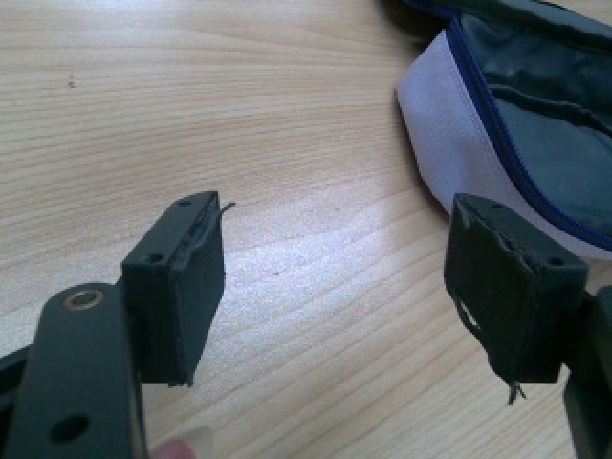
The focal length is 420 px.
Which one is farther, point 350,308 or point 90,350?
point 350,308

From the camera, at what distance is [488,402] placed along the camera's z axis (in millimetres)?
147

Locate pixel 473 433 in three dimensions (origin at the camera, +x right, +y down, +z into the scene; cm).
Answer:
(5.7, 6.9, 14.0)

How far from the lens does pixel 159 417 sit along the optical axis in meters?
0.11

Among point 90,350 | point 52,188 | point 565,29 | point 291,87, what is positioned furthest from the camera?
point 565,29

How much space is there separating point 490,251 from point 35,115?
15.0 cm

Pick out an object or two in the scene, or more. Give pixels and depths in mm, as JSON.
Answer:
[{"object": "case", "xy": [574, 152], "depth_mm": 232}]

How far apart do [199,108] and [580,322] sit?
0.485 ft

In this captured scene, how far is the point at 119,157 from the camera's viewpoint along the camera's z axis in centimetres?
14.6

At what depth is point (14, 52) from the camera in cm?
15.2

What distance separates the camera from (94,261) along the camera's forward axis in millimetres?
126

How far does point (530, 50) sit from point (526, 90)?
0.02 metres

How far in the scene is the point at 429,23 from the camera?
26.4cm

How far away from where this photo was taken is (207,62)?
182mm

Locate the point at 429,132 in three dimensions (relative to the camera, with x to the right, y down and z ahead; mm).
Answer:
(54, -42, 180)

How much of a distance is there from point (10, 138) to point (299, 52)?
0.429ft

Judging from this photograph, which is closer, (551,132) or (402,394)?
(402,394)

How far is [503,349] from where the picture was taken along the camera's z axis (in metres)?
0.08
